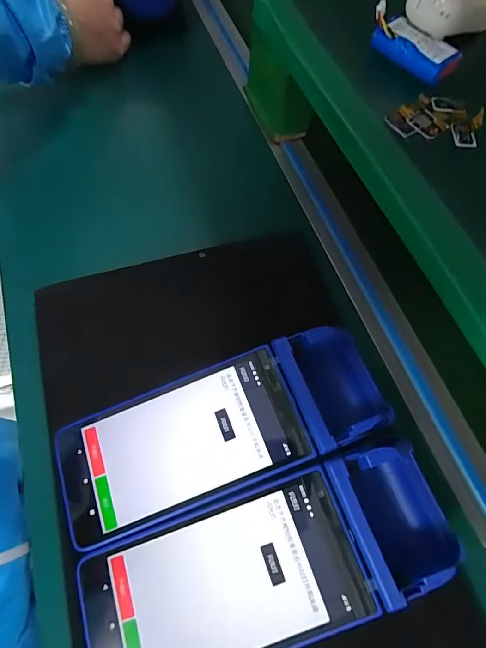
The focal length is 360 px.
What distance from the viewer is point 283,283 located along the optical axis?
1.221 feet

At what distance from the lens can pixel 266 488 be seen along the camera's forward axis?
22.3 cm

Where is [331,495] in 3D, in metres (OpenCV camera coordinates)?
(0.052, 0.102, 0.220)

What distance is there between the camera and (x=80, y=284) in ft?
1.037

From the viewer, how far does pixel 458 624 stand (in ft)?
0.779

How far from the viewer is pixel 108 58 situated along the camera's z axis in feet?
1.430

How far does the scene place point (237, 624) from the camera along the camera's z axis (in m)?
0.202

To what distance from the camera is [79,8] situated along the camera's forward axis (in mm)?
385

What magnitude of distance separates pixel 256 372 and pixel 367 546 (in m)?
0.119

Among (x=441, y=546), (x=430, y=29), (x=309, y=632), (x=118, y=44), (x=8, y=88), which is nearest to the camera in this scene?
(x=309, y=632)

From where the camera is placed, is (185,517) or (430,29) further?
(430,29)

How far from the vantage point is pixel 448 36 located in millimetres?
286

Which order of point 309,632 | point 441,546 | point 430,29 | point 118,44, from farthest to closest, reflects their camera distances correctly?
point 118,44 → point 430,29 → point 441,546 → point 309,632

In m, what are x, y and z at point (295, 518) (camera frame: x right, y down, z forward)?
(0.031, 0.115, 0.217)

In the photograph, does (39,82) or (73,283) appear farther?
(39,82)

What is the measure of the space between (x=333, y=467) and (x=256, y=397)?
0.063 meters

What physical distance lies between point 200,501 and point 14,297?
0.753 ft

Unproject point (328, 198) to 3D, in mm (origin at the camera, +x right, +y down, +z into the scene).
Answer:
(99, -146, 428)

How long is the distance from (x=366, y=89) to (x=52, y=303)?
37.1 centimetres

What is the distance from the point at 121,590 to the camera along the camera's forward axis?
0.694ft

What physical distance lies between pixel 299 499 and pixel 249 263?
0.213 m

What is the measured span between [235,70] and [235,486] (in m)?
0.550

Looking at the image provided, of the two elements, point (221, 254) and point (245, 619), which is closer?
point (245, 619)
